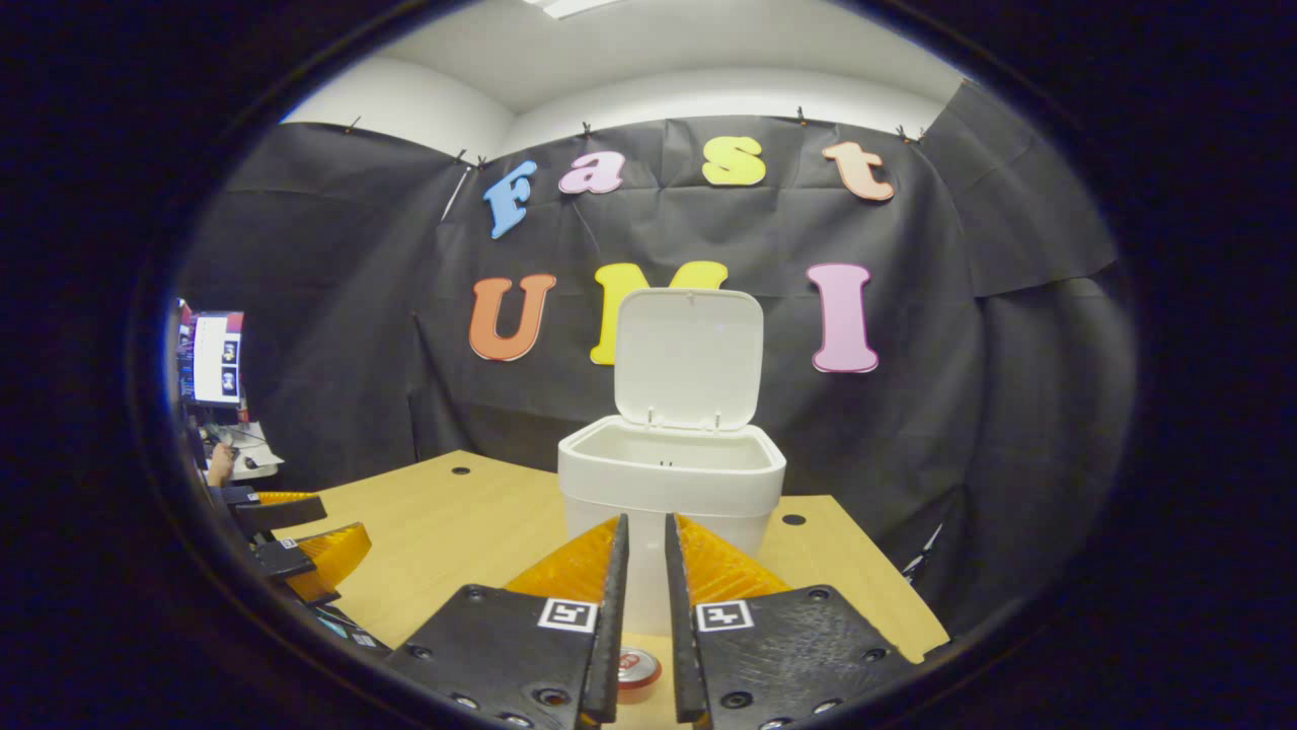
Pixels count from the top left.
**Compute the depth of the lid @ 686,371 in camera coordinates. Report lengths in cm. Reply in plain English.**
About 42.9 cm from the camera.

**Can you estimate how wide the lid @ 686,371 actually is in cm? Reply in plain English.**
19.4 cm

